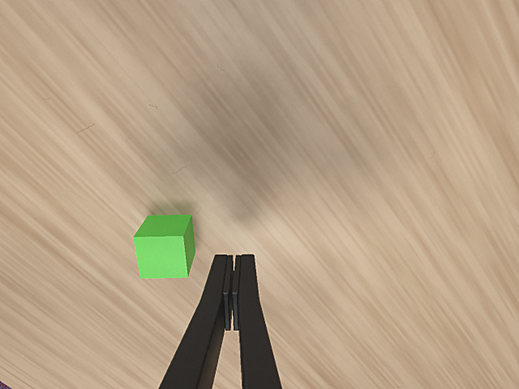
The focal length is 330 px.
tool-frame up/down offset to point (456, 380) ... 0.124 meters down
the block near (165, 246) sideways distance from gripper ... 0.035 meters to the left
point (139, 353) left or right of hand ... left
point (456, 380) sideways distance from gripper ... 0.152 meters to the right
